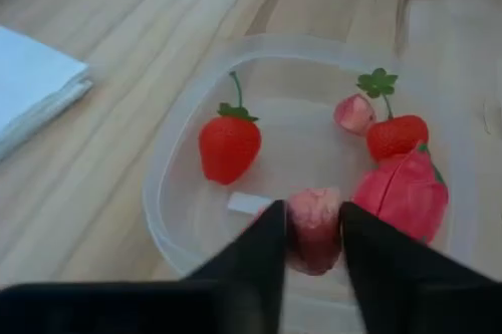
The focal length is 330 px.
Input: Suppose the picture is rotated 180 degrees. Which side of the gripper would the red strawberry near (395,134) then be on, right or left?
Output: Left.
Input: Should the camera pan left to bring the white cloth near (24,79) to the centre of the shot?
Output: Yes.
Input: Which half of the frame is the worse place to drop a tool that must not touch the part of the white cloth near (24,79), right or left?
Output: Left.
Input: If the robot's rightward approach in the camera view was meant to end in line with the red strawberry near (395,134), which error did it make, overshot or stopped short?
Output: Stopped short.
